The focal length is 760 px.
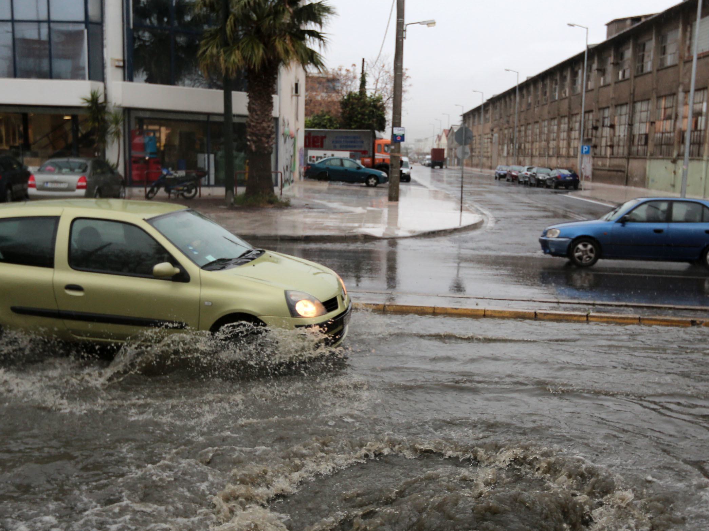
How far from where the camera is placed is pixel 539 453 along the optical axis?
5.25 m

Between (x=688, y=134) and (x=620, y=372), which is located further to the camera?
(x=688, y=134)

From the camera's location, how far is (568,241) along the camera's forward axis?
13.8 metres

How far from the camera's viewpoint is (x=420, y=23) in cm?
3355

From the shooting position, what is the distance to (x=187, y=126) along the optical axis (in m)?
29.9

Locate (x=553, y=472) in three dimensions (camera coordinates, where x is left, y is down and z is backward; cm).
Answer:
(-134, 140, -498)

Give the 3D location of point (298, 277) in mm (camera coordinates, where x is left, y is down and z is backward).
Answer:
(521, 114, -7312)

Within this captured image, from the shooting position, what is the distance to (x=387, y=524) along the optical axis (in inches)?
165

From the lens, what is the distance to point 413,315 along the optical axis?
950 centimetres

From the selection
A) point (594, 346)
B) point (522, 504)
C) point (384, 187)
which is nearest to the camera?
point (522, 504)

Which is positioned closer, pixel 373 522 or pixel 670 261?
pixel 373 522

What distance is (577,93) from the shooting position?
203 ft

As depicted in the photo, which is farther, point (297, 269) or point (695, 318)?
point (695, 318)

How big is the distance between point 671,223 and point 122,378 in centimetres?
1041

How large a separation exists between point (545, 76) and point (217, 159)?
167 ft

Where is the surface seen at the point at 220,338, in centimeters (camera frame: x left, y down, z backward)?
(115, 64, -677)

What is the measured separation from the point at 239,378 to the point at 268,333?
489mm

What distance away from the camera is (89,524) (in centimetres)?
442

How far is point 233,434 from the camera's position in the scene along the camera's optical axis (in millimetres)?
5645

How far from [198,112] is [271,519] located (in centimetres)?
2690

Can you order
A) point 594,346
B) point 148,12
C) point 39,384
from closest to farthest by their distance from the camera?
point 39,384 < point 594,346 < point 148,12

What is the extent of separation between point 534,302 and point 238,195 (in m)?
16.6

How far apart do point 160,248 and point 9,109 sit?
24.4 meters
